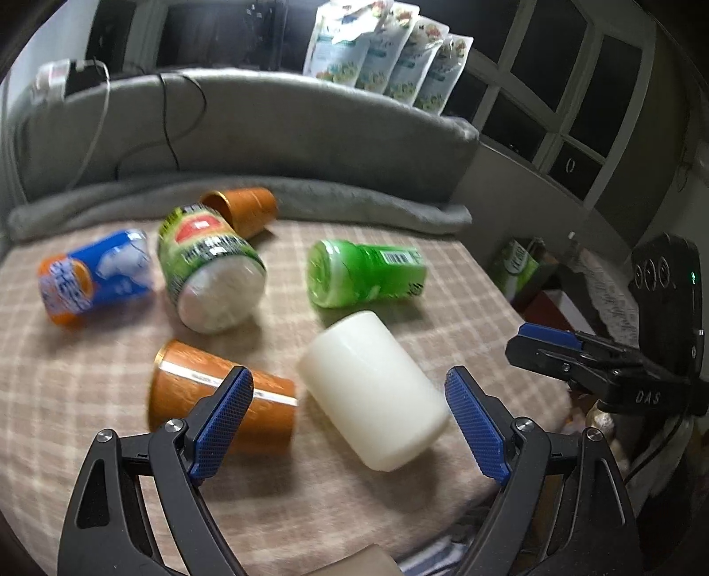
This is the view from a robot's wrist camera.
Which is it in the photo: is the orange cup at pixel (247, 208) to the left or to the right of the white cup at pixel (380, 401)?
(a) left
(b) right
(a)
Ignoring horizontal offset, is the green plastic bottle down or up from the white cup at pixel (380, 401) in the frame?
(a) down
(b) up
(b)
Relative to where the green plastic bottle is, is the white cup at pixel (380, 401) closer to the lens or farther from it?
(a) closer
(b) farther
(a)
In this gripper camera view, is the green plastic bottle too wide to fit between fingers that open to 4in?
(a) No
(b) Yes
(a)
Measured from the white cup at pixel (380, 401), is the orange cup at pixel (247, 208) up or down in the camera frame?
(a) down
(b) up
(b)
Does the orange cup at pixel (247, 208) have to move farther from or closer to the camera to get to the white cup at pixel (380, 401)?
(a) closer
(b) farther
(a)
